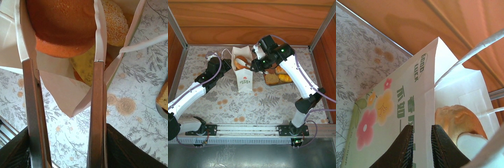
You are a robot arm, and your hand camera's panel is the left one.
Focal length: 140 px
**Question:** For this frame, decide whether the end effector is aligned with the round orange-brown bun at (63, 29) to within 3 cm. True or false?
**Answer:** False.

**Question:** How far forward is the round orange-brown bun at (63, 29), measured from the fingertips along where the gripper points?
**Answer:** 6.1 cm.

